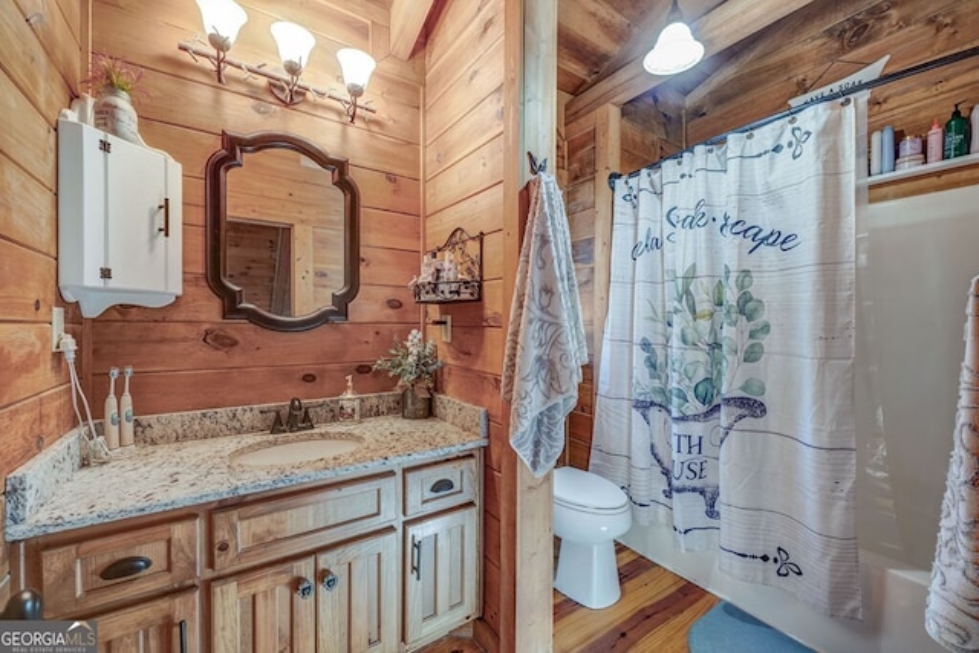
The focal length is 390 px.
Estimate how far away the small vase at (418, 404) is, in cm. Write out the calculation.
Endpoints: (416, 385), (416, 419)
Physical size ~ 15.2 cm
Size in the image = 419 - 385 = 34 px
Depth = focal length * physical size / size in the image = 390 * 15.2 / 34 = 174.4 cm
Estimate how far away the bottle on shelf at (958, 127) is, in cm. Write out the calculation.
Endpoints: (956, 103), (956, 157)
Physical size ~ 21.8 cm
Size in the image = 157 - 103 = 54 px
Depth = focal length * physical size / size in the image = 390 * 21.8 / 54 = 157.4 cm
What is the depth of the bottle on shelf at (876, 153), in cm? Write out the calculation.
Endpoints: (875, 131), (875, 175)
Physical size ~ 20.5 cm
Size in the image = 175 - 131 = 44 px
Depth = focal length * physical size / size in the image = 390 * 20.5 / 44 = 181.7 cm
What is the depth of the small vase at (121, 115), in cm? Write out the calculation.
Endpoints: (102, 88), (143, 144)
Physical size ~ 20.8 cm
Size in the image = sqrt((143 - 102)**2 + (144 - 88)**2) = 69 px
Depth = focal length * physical size / size in the image = 390 * 20.8 / 69 = 117.6 cm
